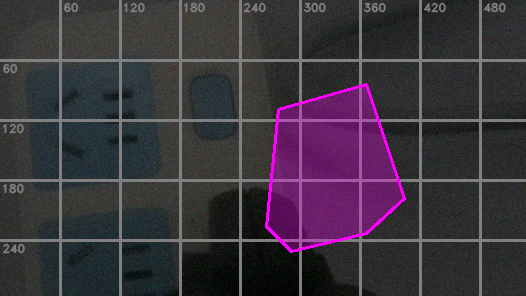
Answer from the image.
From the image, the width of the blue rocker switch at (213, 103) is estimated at 11 mm.
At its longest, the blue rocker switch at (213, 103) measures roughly 18 mm.
